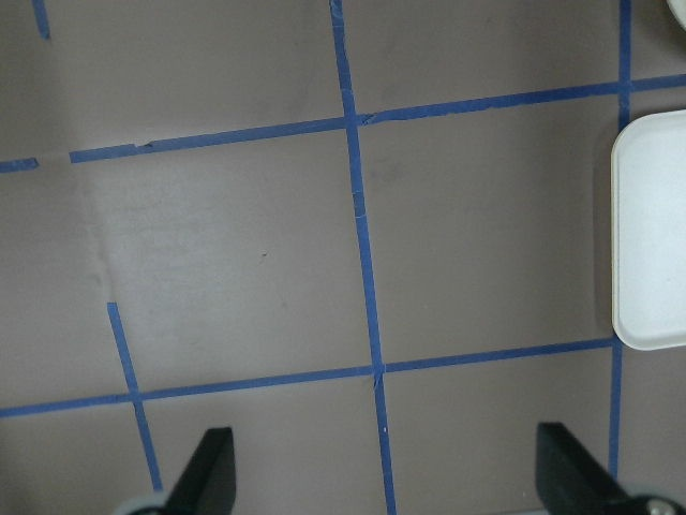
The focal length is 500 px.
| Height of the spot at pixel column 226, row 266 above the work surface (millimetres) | 0 |
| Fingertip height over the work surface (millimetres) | 315 |
